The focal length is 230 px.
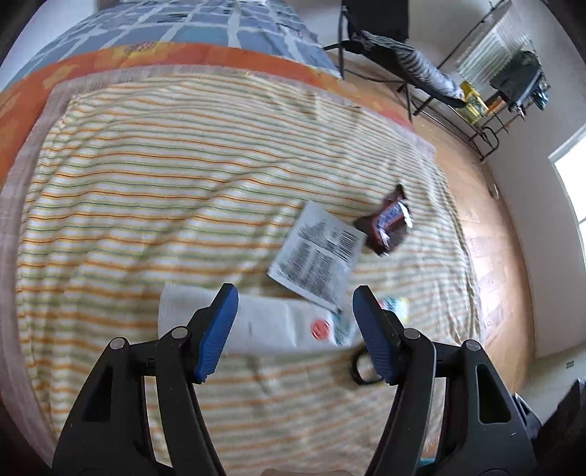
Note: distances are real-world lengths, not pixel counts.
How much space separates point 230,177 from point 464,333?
35.3cm

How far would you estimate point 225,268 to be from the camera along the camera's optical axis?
14.2 cm

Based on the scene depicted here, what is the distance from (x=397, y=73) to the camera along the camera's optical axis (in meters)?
0.651

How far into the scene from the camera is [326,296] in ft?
0.504

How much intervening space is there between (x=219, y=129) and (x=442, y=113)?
2.546 metres

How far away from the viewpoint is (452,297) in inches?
9.54

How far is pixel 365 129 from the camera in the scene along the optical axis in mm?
287

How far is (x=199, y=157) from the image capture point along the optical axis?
0.537ft

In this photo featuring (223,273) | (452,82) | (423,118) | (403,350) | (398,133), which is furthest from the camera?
(423,118)

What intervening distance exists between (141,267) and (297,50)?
54.9cm

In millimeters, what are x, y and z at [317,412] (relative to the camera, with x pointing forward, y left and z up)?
(125, -17, -133)

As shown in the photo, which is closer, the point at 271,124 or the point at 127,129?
the point at 127,129

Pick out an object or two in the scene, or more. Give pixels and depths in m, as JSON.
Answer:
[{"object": "printed sachet", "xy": [319, 256], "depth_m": 0.170}, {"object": "white tube", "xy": [264, 322], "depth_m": 0.127}]

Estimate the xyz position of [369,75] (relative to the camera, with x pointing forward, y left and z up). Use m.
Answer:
(1.339, -0.568, 1.170)

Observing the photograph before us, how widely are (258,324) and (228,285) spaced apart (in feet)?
0.109

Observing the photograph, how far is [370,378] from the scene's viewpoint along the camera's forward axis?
15.2 centimetres

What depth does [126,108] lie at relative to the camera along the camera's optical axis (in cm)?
14.8
